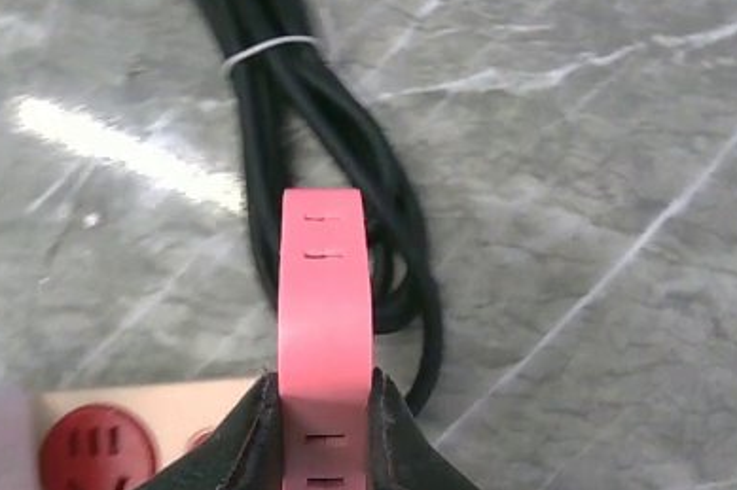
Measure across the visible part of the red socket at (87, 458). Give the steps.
True size ~ 3.6 cm
Opposite edges: (42, 488), (140, 424)
Size in pixels = sqrt((140 - 42)**2 + (488 - 424)**2) = 117 px
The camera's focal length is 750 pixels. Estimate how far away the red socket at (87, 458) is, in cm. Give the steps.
Depth = focal length * true size / size in pixels = 750 * 3.6 / 117 = 23.1 cm
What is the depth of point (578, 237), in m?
0.246
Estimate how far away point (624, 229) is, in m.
0.245
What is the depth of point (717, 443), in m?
0.239
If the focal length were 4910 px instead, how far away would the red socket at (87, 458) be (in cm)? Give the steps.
Depth = focal length * true size / size in pixels = 4910 * 3.6 / 117 = 151.1 cm
